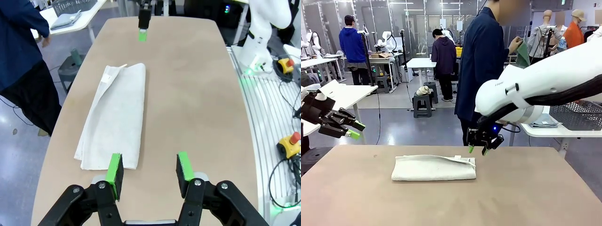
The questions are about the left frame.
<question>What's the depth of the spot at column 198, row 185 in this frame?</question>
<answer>Roughly 9.8 cm.</answer>
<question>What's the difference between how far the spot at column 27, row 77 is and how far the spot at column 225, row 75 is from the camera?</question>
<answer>Roughly 10.6 cm.</answer>
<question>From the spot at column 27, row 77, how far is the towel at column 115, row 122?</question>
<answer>Roughly 57.8 cm.</answer>
